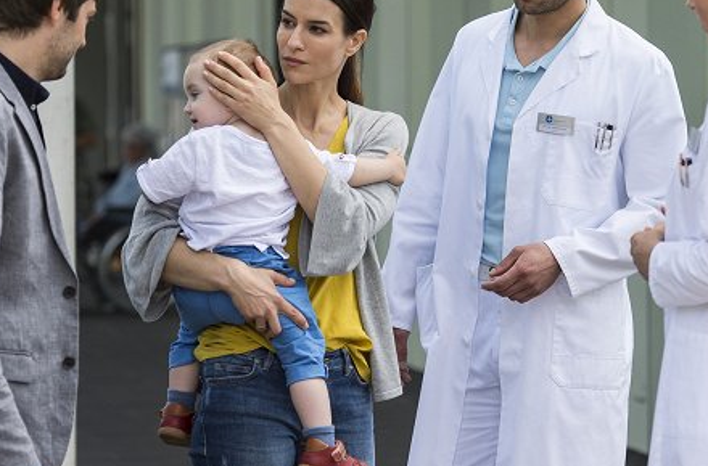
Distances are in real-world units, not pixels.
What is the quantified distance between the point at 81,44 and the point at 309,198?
2.56 feet

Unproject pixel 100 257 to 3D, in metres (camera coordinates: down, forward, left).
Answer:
(0.19, 30.22, 1.96)

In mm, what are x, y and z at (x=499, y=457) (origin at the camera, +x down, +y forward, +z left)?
(506, 8804, -328)

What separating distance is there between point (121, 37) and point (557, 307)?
38749 mm

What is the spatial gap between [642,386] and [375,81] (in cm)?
829

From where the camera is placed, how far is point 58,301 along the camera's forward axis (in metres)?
6.91

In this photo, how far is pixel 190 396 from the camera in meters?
7.88

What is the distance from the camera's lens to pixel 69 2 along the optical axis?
689 cm

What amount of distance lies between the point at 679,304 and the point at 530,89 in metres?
1.73

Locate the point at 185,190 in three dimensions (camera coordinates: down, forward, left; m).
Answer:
(-0.08, 7.68, 0.33)

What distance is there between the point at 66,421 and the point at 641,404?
10.3 meters

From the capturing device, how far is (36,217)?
683cm

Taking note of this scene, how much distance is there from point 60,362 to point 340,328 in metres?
1.09

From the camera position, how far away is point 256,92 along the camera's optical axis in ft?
25.3

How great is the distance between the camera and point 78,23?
6974mm

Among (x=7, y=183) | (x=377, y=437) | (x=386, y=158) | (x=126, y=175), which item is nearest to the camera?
(x=7, y=183)

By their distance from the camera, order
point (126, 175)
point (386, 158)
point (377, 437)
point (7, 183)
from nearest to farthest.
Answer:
point (7, 183) → point (386, 158) → point (377, 437) → point (126, 175)

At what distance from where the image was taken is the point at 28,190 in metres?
6.78

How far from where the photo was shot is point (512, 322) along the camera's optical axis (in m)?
8.78

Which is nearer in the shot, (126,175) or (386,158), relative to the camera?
(386,158)

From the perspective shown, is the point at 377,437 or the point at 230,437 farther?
the point at 377,437

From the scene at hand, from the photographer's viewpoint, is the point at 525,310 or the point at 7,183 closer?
the point at 7,183

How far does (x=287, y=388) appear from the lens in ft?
25.2
